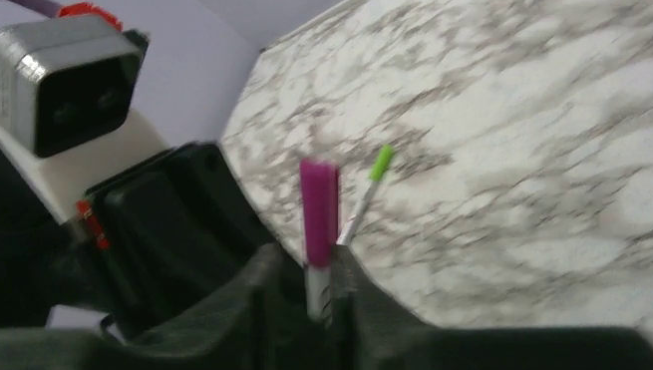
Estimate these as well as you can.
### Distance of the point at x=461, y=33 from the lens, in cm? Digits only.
48.6

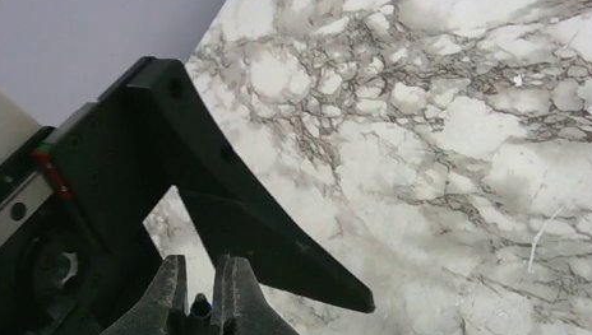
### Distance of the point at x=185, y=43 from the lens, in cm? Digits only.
76.7

